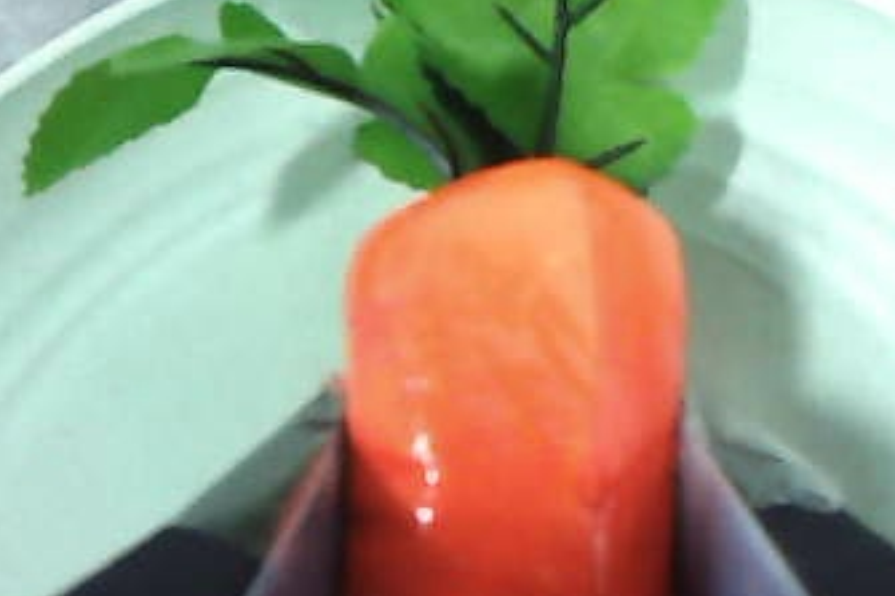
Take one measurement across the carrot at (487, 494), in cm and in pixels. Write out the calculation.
Physical size ≈ 3.0 cm
Edge pixels: (349, 493), (672, 496)
Size in the image = sqrt((672 - 349)^2 + (496 - 493)^2) = 323 px
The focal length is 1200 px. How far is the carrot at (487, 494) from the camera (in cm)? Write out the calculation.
Distance = focal length * physical size / size in the image = 1200 * 3.0 / 323 = 11.1 cm
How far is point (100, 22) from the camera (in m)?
0.161
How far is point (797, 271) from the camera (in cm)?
15.4
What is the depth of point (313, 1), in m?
0.156
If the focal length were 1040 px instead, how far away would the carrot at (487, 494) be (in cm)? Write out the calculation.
Distance = focal length * physical size / size in the image = 1040 * 3.0 / 323 = 9.7 cm
